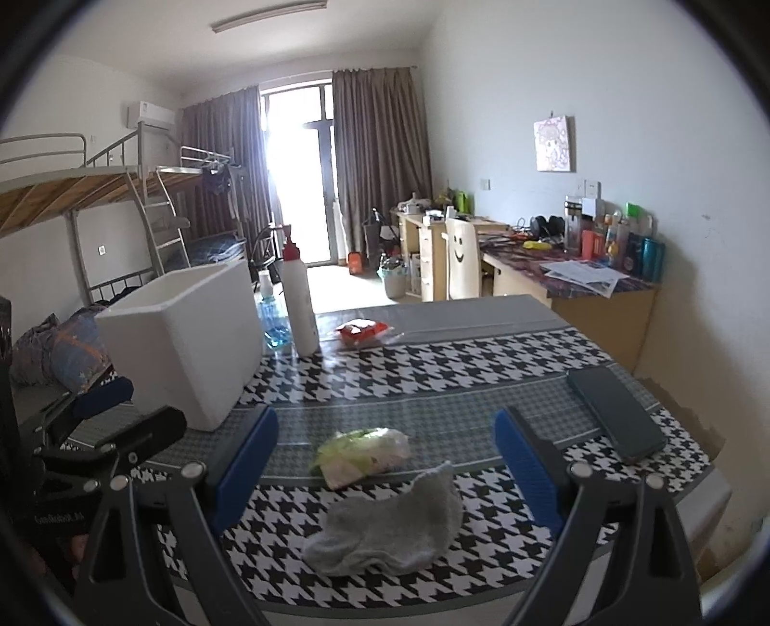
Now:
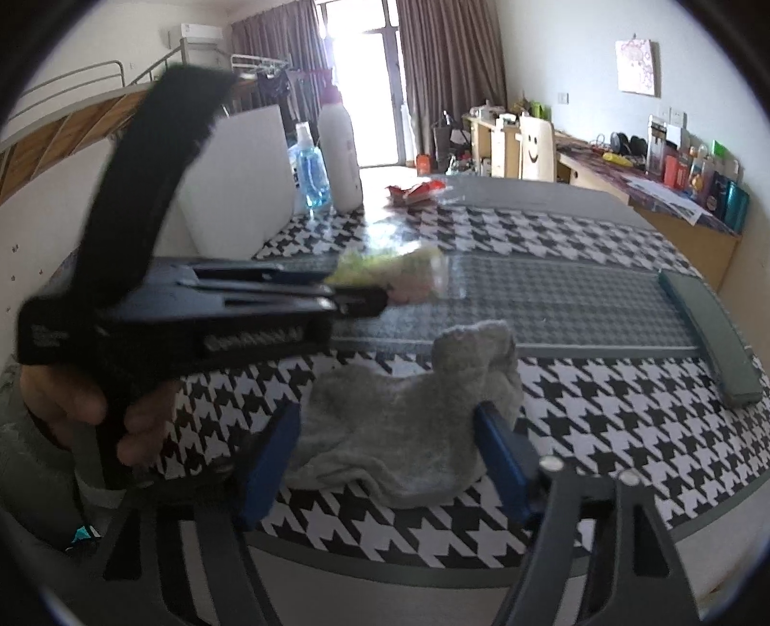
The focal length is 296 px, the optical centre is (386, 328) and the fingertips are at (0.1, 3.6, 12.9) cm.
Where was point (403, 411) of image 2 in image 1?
[390, 521]
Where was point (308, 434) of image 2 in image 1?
[335, 544]
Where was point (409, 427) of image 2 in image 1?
[396, 529]
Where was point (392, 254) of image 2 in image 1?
[370, 434]
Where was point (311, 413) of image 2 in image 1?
[331, 531]
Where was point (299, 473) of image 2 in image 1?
[338, 566]
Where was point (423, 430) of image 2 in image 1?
[405, 529]
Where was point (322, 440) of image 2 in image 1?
[345, 546]
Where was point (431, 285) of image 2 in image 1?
[397, 453]
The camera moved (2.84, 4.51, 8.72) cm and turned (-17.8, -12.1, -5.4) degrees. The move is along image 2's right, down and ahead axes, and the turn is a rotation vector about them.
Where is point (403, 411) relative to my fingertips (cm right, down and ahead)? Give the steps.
In image 1: (390, 521)
Lens distortion: too large to triangulate
Depth by eye ≈ 13.3 cm
Right of the camera ≈ 0.8 cm
Down from the camera ≈ 3.9 cm
Offset = (right, down, depth) − fingertips = (0.8, 3.9, 13.3) − (0.1, 3.6, 12.9) = (0.7, 0.3, 0.4) cm
Is that point where the fingertips would close? yes
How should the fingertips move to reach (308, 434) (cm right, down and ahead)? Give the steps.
In image 1: (335, 544)
Lens distortion: too large to triangulate
Depth by eye ≈ 13.0 cm
Right of the camera ≈ -3.7 cm
Down from the camera ≈ 5.0 cm
Offset = (right, down, depth) − fingertips = (-3.7, 5.0, 13.0) − (0.1, 3.6, 12.9) = (-3.8, 1.4, 0.1) cm
Is that point where the fingertips would close? maybe
